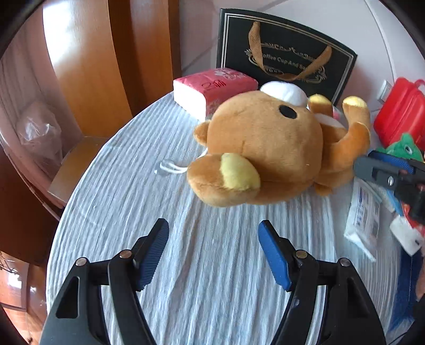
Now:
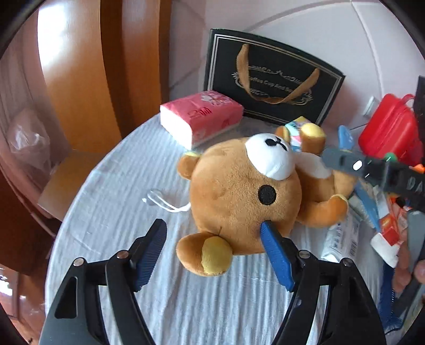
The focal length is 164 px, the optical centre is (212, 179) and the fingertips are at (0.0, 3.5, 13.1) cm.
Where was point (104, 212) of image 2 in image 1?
[112, 184]
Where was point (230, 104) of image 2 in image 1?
[244, 78]
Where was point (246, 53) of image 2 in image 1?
[258, 30]
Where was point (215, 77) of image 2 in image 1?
[228, 55]
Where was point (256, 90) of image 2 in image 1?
[269, 67]
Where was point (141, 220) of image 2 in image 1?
[151, 191]
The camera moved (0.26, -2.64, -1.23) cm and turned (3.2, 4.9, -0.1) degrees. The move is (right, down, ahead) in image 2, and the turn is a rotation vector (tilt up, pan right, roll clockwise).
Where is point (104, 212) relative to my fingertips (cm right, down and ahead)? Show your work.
Match in image 1: (112, 184)
Lens distortion: too large to triangulate
Depth by eye ~ 17.3 cm
Right of the camera ~ -13.7 cm
Down from the camera ~ 4.2 cm
From the fingertips = (right, down, depth) - fingertips = (-13.7, 4.2, 17.3) - (0.0, 3.5, 13.1) = (-13.7, 0.7, 4.2) cm
Between the fingers? no
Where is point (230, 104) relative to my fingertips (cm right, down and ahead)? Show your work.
Match in image 1: (244, 78)
Lens distortion: too large to triangulate
Depth by eye ~ 25.4 cm
Right of the camera ~ 3.1 cm
Down from the camera ~ -12.6 cm
From the fingertips = (right, down, depth) - fingertips = (3.1, -12.6, 25.4) - (0.0, 3.5, 13.1) = (3.1, -16.1, 12.3) cm
Between the fingers? no
